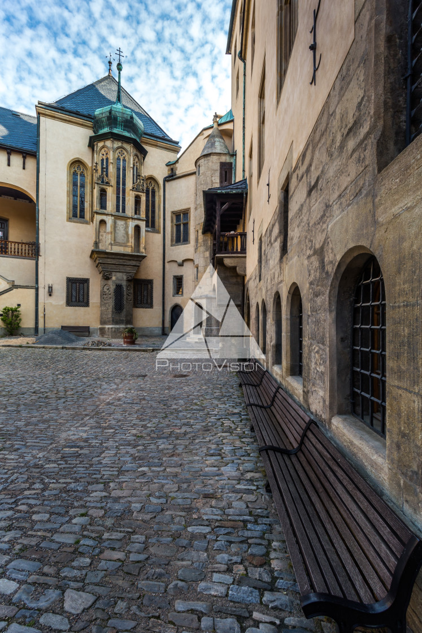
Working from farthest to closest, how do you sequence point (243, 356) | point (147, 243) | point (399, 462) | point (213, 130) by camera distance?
point (147, 243), point (213, 130), point (243, 356), point (399, 462)

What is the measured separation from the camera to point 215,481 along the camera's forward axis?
10.8ft

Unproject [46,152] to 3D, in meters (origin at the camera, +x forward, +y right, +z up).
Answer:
(21.30, -10.60, 10.54)

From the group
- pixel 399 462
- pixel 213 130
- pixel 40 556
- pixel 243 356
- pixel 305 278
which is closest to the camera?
pixel 399 462

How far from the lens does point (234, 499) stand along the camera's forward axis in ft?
9.75

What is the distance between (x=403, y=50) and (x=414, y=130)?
48 centimetres

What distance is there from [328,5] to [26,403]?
23.4 ft

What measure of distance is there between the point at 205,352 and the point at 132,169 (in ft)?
46.9

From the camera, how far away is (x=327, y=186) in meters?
2.98

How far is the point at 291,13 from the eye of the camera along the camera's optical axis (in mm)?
5570

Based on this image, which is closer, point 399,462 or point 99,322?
point 399,462

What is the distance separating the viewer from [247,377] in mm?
7660

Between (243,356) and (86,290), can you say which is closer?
(243,356)

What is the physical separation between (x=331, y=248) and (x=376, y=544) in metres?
2.12

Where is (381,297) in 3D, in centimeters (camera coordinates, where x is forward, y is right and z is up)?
(230, 118, 14)

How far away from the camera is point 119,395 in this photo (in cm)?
695

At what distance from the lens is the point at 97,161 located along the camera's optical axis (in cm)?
2130

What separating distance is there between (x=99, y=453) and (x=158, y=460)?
758mm

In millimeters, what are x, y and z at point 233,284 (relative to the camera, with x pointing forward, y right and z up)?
(14094, 961, 1381)

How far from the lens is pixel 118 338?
68.0 feet

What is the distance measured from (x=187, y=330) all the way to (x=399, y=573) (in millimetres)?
23417

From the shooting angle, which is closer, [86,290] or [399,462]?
[399,462]

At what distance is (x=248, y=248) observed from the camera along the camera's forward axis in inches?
477
